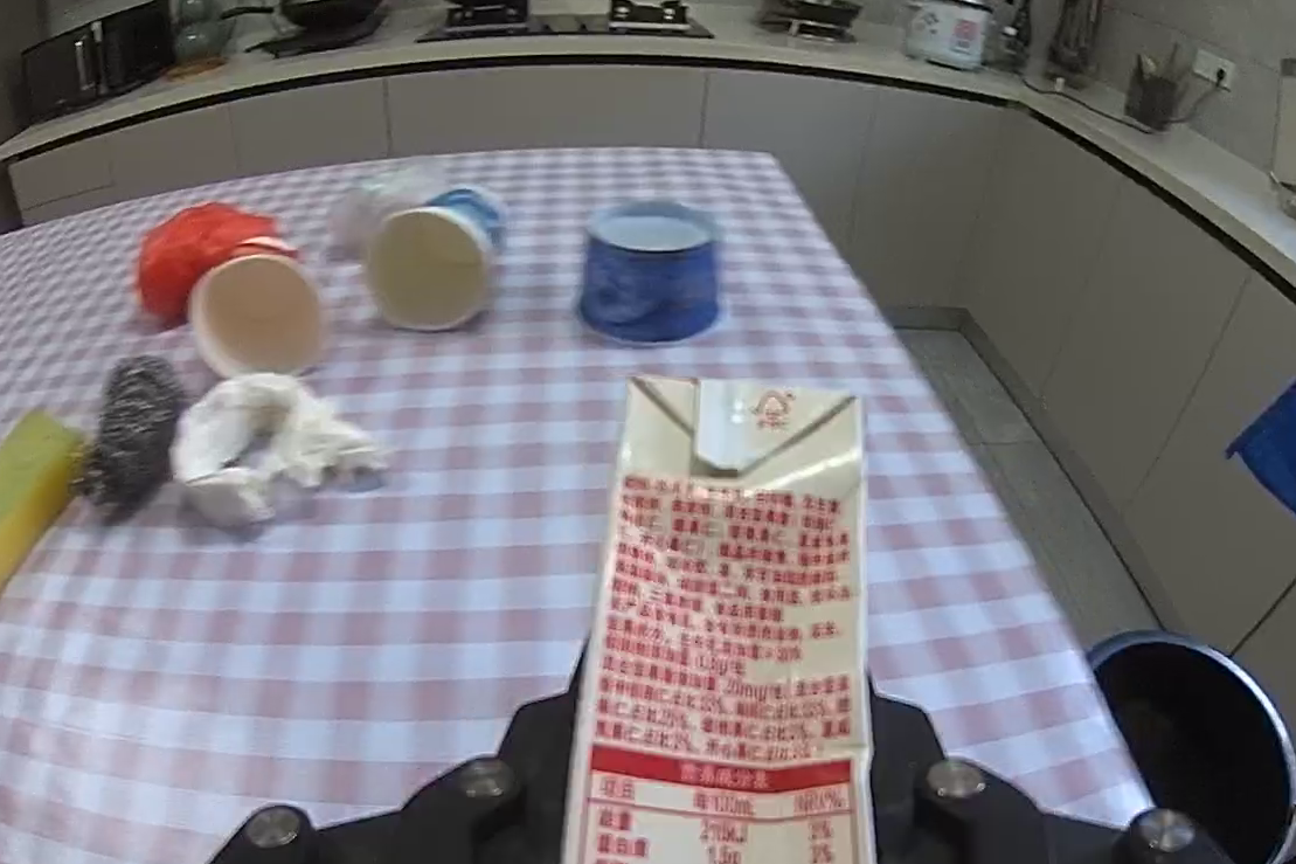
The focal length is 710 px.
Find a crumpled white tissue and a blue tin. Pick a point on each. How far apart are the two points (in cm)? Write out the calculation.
Crumpled white tissue: at (260, 444), depth ≈ 28.3 cm
Blue tin: at (649, 274), depth ≈ 34.7 cm
Offset in the image plane ≈ 19.8 cm
Depth offset = 34.7 − 28.3 = 6.4 cm
Straight-line distance = √(offset in the image plane² + depth offset²) = √(19.8² + 6.4²) = 20.8 cm
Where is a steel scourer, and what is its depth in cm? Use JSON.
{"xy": [131, 426], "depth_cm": 23.8}
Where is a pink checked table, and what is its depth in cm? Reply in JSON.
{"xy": [328, 659], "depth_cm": 21.3}
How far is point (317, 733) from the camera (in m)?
0.192
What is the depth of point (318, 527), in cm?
25.5
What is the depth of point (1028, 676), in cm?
23.6
